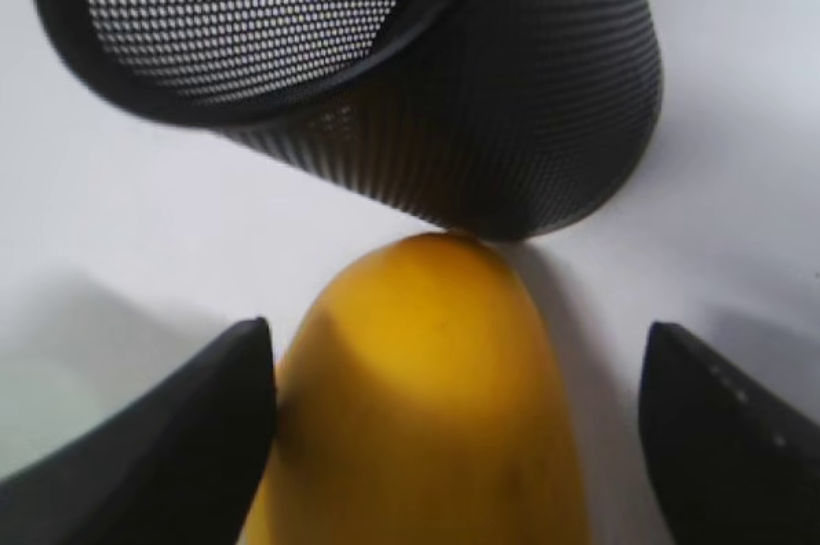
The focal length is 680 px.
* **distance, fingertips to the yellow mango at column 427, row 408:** 1.5 cm.
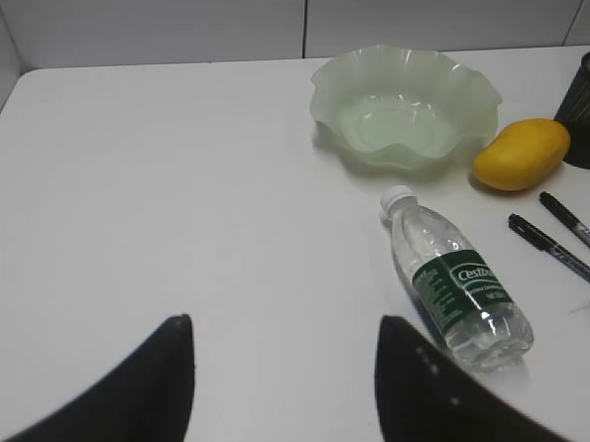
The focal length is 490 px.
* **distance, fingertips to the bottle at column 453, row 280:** 28.6 cm.
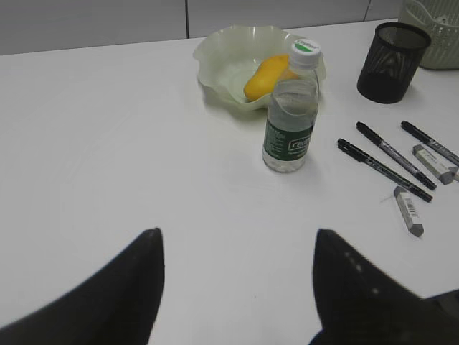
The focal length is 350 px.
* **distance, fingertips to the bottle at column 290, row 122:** 30.2 cm.
